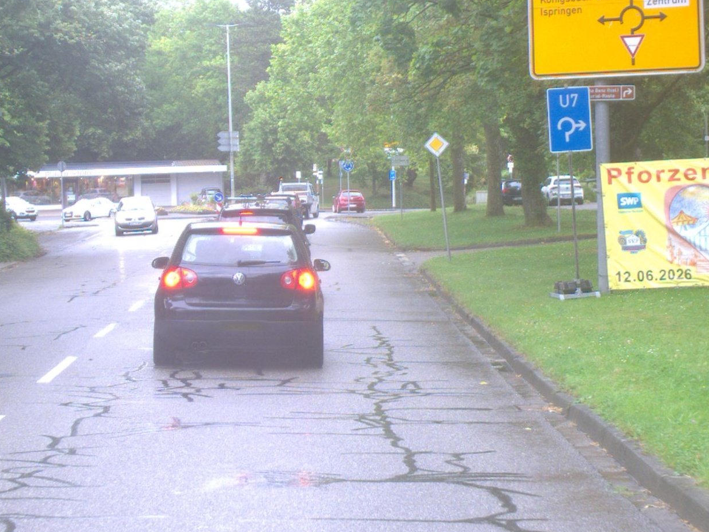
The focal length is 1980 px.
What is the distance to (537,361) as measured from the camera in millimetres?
19975

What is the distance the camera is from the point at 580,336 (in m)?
21.5

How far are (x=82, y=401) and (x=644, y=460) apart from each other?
236 inches

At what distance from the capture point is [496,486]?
1175 cm

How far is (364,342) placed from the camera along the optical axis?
23.5 metres

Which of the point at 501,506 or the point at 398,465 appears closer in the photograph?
the point at 501,506

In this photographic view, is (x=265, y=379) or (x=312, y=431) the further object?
(x=265, y=379)

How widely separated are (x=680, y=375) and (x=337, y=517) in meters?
6.27

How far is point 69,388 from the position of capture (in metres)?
17.6

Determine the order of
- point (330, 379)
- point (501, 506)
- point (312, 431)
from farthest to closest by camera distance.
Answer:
point (330, 379)
point (312, 431)
point (501, 506)

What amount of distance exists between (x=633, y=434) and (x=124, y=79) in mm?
51513

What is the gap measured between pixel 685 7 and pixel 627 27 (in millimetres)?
866

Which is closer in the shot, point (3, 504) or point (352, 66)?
point (3, 504)

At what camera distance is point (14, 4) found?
2359cm

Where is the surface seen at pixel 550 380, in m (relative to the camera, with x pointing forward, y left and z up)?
(18.16, -1.79, -1.04)

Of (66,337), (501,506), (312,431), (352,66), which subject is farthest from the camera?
(352,66)

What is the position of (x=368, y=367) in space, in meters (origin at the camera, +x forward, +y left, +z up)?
(20.35, -0.14, -1.04)

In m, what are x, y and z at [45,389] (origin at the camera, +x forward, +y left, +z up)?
(17.81, 2.79, -1.10)

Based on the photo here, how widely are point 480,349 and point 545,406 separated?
6529 millimetres

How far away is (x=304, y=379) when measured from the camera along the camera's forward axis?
18849 millimetres

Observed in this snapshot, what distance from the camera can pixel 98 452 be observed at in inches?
509

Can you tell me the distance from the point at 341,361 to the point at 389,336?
11.7 feet

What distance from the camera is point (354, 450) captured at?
1335 centimetres
